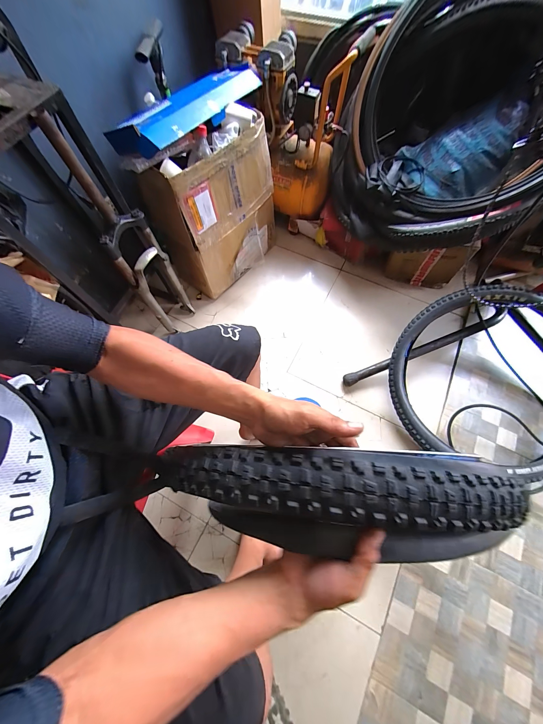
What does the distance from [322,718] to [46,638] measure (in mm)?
749

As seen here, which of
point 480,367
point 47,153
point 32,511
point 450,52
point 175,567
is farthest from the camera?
point 480,367

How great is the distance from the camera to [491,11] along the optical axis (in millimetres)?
666

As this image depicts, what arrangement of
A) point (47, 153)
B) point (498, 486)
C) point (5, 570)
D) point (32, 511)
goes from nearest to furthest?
point (5, 570), point (32, 511), point (498, 486), point (47, 153)

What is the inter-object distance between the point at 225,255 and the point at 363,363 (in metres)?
0.716

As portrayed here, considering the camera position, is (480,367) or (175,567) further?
(480,367)

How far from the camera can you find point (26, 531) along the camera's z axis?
251mm

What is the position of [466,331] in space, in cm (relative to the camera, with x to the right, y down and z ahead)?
(73.1, -11.3, 94.5)

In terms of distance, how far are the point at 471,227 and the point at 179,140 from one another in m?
0.916

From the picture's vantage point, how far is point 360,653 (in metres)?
0.706

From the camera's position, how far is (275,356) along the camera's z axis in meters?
1.076

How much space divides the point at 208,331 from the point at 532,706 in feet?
4.225

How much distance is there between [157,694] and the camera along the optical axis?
0.765 ft

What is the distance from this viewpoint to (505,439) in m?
0.918

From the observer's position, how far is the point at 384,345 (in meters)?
1.076

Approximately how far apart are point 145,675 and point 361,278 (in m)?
1.314

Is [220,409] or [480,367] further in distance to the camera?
[480,367]

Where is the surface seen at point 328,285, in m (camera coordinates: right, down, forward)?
(0.271, -0.367, 1.210)

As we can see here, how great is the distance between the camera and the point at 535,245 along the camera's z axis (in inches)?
40.91

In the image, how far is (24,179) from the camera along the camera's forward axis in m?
0.680

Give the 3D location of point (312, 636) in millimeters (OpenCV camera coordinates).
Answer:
(118, 792, 727)

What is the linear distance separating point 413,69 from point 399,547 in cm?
129.8

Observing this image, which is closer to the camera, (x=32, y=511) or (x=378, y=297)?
(x=32, y=511)
